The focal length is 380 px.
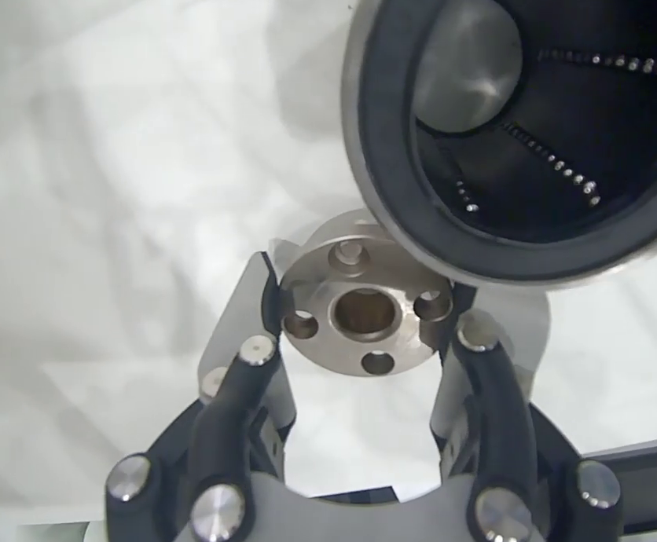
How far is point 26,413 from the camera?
21.6 cm

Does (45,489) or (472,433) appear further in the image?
(45,489)

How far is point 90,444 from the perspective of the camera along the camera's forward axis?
223 millimetres

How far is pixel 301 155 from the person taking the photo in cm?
11.7

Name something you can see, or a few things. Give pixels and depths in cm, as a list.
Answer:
- round metal flange (337,348): 11.8 cm
- black bore (561,69): 7.1 cm

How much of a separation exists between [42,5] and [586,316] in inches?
8.01

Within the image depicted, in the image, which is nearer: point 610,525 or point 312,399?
point 610,525

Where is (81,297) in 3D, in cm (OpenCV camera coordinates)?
(-10.2, 1.1, 16.3)

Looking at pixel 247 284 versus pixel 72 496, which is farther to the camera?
pixel 72 496

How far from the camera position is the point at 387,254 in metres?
0.103

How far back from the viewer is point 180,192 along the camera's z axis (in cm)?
13.0

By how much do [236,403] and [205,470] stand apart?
0.59 inches

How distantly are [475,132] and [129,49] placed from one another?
0.332ft

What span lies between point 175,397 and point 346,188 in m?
0.137

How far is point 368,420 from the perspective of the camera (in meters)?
0.181

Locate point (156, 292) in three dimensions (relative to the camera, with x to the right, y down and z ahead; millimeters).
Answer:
(-68, 9, 156)

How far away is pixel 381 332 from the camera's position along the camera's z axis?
114 mm

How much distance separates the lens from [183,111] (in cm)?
11.6
